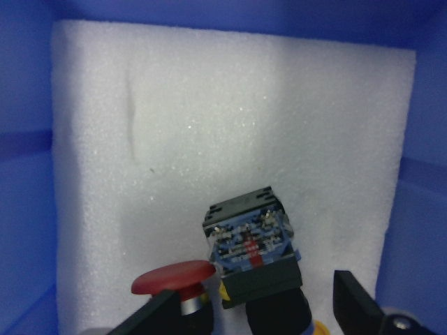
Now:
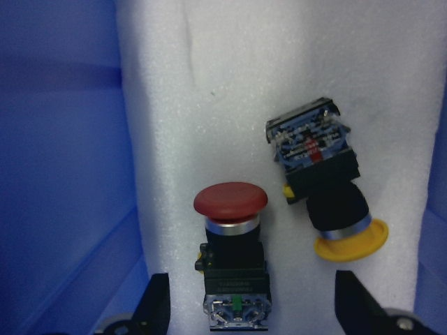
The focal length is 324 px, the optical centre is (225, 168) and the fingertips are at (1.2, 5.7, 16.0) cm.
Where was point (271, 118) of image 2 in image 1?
[214, 203]
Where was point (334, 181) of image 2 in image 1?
[274, 288]
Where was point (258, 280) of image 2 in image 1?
out of view
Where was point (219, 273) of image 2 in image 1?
out of view
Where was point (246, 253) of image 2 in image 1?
out of view
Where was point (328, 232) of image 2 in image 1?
out of view
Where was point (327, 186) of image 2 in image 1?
[267, 293]
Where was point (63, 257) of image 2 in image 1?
out of view
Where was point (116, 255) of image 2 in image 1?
out of view
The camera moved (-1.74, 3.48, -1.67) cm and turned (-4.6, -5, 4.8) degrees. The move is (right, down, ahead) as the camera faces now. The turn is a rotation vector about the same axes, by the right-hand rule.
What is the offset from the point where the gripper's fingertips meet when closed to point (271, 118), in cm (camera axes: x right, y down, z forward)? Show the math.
Same point in image 1: (214, 203)
Lens distortion: small
Corrected for the turn = (214, 203) rotated by (4.6, 5, -4.8) degrees = (244, 177)
Shift in y = 177 - 118 = 59 px
Pixels from centre = 177 - 168 = 9 px
Depth = (focal length · move down - pixels from centre · move ahead) / shift = (324 · 3.48 - 9 · (-1.67)) / 59 = (1127.52 - (-15.03)) / 59 = 1142.55 / 59 = 19.4 cm
Right of the camera = (x - centre x) · depth / focal length = (271 - 225) · 19.4 / 324 = 2.8 cm
Down from the camera = (y - centre y) · depth / focal length = (118 - 168) · 19.4 / 324 = -3.0 cm
Offset = (right, down, depth) - fingertips = (2.8, -3.0, 19.4) - (1.2, 5.7, 16.0) = (1.6, -8.7, 3.4) cm
Between the fingers? no
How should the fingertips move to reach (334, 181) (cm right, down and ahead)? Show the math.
Same point in image 1: (274, 288)
Lens distortion: small
Corrected for the turn = (274, 288) rotated by (4.6, 5, -4.8) degrees = (311, 256)
Shift in y = 256 - 181 = 75 px
Pixels from centre = 256 - 168 = 88 px
Depth = (focal length · move down - pixels from centre · move ahead) / shift = (324 · 3.48 - 88 · (-1.67)) / 75 = (1127.52 - (-146.96)) / 75 = 1274.48 / 75 = 17.0 cm
Right of the camera = (x - centre x) · depth / focal length = (334 - 225) · 17.0 / 324 = 5.7 cm
Down from the camera = (y - centre y) · depth / focal length = (181 - 168) · 17.0 / 324 = 0.7 cm
Offset = (right, down, depth) - fingertips = (5.7, 0.7, 17.0) - (1.2, 5.7, 16.0) = (4.5, -5.0, 1.0) cm
Between the fingers? no
